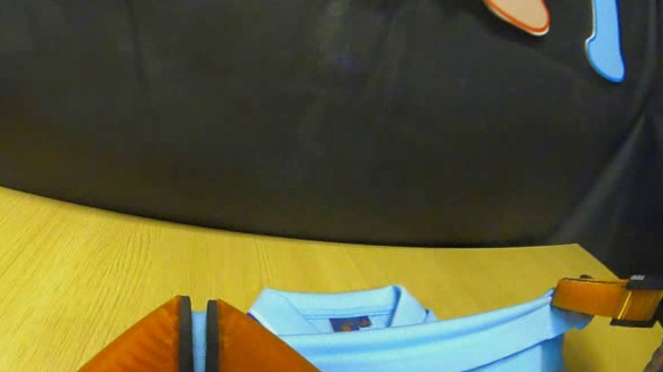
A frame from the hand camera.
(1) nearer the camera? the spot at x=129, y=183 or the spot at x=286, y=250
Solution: The spot at x=129, y=183 sits closer.
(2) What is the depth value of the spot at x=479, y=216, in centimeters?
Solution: It's about 47.4 centimetres away.
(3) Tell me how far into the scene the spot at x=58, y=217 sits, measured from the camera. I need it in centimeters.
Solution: Somewhere near 28.1 centimetres.
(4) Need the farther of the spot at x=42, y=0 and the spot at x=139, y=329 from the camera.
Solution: The spot at x=42, y=0 is deeper.
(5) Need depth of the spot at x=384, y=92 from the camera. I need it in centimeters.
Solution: 33.9 centimetres from the camera.
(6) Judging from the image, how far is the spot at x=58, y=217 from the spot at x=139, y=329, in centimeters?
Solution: Roughly 26.3 centimetres in a straight line.
